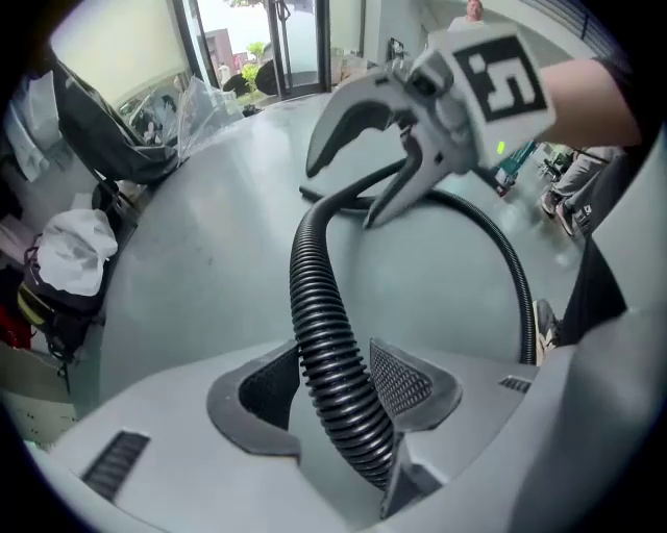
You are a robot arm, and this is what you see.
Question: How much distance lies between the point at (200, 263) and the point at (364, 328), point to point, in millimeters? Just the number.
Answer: 437

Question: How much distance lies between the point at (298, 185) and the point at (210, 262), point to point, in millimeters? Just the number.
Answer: 345

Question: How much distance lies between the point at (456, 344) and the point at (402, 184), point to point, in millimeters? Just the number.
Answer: 328

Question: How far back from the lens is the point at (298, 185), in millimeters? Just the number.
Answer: 465

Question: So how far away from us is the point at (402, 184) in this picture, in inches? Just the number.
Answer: 4.8

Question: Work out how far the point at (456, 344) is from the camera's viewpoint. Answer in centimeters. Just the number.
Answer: 25.3

